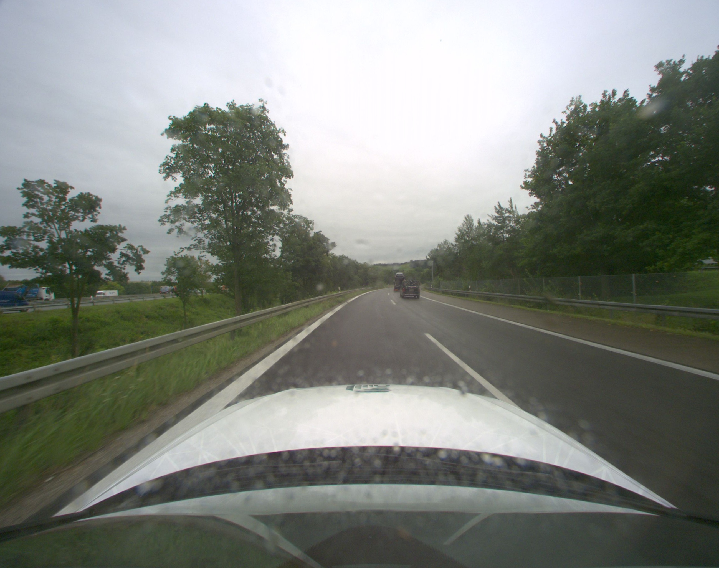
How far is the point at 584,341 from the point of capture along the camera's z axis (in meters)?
7.17

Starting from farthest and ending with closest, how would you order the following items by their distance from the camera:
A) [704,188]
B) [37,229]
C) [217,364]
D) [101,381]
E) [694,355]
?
[37,229] → [704,188] → [694,355] → [217,364] → [101,381]

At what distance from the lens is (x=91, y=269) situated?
18.9m

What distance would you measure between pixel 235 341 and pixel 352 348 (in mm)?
2783

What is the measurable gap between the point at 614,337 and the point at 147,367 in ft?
36.2

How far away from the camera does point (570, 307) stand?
14.0 meters

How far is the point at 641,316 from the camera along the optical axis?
1028 cm

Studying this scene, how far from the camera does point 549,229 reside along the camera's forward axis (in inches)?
693

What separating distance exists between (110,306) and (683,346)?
49.8 meters

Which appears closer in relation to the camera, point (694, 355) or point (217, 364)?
point (217, 364)

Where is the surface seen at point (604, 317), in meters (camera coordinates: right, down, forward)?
(10.52, 1.50, 11.78)

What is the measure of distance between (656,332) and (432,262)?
60474mm

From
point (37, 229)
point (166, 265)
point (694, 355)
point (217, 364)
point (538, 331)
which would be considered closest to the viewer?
point (217, 364)

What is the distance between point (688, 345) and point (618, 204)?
31.4 feet

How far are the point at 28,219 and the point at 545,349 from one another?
30.4 m

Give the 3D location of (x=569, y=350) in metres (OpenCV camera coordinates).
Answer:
(4.68, 1.55, 6.15)

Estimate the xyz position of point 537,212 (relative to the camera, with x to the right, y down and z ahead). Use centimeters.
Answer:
(1237, -492, 1928)

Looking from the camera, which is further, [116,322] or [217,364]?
[116,322]

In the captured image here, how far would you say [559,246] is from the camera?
16567mm

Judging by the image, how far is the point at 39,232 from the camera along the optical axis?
1833 cm

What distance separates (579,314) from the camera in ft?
41.0

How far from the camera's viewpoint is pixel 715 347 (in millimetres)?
6406

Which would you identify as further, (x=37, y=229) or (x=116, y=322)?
(x=116, y=322)
